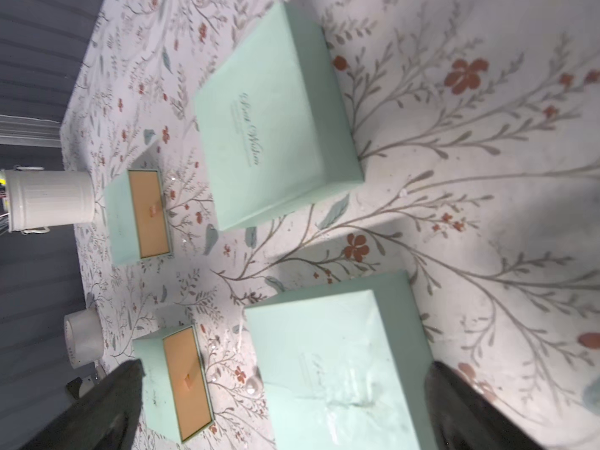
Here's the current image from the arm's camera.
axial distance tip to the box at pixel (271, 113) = 4 inches
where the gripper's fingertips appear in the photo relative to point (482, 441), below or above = above
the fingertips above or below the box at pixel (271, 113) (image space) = below
